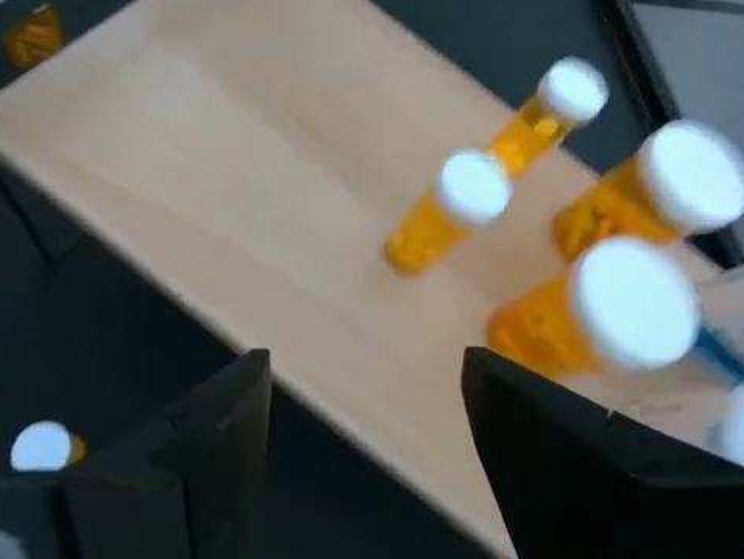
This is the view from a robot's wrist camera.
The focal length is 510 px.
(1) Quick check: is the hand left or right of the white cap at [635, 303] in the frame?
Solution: left
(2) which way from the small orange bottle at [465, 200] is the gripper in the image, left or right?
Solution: left
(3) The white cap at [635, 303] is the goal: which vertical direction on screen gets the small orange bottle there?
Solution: down
